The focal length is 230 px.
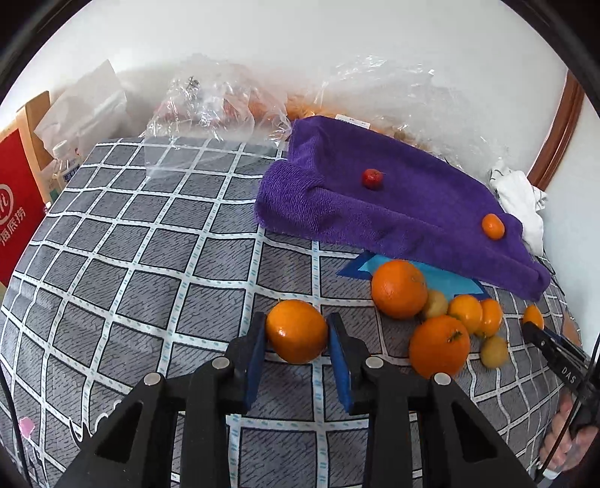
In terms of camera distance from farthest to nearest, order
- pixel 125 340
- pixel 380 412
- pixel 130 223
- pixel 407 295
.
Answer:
pixel 130 223, pixel 407 295, pixel 125 340, pixel 380 412

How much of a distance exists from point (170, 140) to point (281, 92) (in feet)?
0.608

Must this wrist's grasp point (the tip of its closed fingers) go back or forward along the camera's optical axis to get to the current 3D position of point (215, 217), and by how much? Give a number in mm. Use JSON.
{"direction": "forward", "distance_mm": 40}

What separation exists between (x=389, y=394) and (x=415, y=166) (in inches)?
13.36

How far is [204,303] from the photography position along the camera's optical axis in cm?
12.5

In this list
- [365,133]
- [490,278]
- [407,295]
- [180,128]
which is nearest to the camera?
[407,295]

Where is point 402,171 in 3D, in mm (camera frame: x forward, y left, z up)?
(288, -153, 127)

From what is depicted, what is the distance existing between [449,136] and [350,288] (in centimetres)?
41.7

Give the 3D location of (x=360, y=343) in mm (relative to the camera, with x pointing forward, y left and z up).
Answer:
(92, -27, -35)

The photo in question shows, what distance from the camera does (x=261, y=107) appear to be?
24.4 centimetres

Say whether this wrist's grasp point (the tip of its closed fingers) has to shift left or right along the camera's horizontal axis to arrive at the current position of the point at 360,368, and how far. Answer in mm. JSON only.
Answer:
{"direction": "right", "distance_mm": 24}

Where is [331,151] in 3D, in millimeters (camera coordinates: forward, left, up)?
(247, -41, 128)

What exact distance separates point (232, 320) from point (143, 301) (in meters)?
0.058

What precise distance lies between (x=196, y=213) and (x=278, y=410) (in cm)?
15.2

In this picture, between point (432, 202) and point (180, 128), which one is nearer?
point (180, 128)

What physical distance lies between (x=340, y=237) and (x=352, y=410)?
126 millimetres

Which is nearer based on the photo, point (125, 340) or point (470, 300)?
point (125, 340)

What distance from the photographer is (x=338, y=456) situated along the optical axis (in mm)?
82

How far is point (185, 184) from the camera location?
18.9 cm

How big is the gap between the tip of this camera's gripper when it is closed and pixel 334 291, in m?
0.034

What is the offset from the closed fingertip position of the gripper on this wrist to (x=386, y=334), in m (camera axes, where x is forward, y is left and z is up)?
(0.004, -0.058, -0.012)

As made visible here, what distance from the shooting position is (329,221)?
15.8 centimetres

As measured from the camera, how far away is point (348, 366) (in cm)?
7.6

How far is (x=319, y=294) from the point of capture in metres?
0.145

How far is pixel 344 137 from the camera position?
276 mm

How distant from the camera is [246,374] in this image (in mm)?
73

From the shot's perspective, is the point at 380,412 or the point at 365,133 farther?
the point at 365,133
